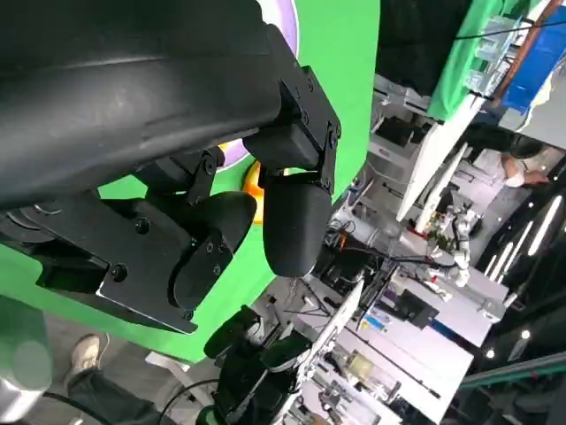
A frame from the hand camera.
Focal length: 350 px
> is the surface at <339, 253> closer than 7.1 meters to the camera
Return a boolean.
True
> what is distance between the surface at <485, 197> and the surface at <339, 253>
(in metres)
2.93
> how much deeper in the frame is the surface at <485, 197> than the surface at <27, 276>
(in metres)
4.59
> Would you say the surface at <387, 316> or the surface at <502, 273> is farther from the camera?
surface at <502, 273>
> Estimate, in the real 3D scene, the distance from the surface at <502, 273> to the surface at <387, 316>. (in metres)
2.43
> How far is the surface at <458, 121> from me, looking through this camera in metres?
1.35
> How far is the surface at <454, 347> from where the picture was taken in metres?
3.54
